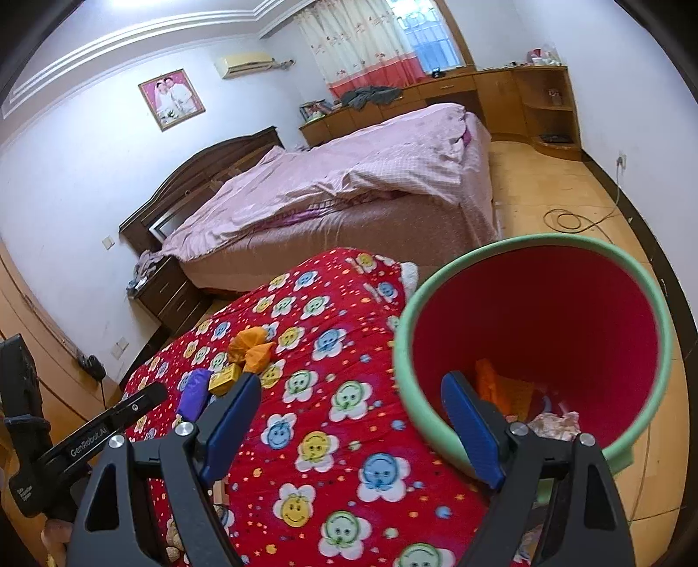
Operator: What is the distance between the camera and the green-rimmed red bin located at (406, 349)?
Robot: 20.0 cm, roughly.
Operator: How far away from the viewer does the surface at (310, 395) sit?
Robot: It's about 23.3 cm away.
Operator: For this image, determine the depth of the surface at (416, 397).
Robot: It's about 16.6 cm away.
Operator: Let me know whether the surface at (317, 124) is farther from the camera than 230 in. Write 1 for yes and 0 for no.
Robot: 0
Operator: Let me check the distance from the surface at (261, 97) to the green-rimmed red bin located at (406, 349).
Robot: ~358.3 cm
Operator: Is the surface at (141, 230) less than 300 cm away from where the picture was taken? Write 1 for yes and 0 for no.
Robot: 1
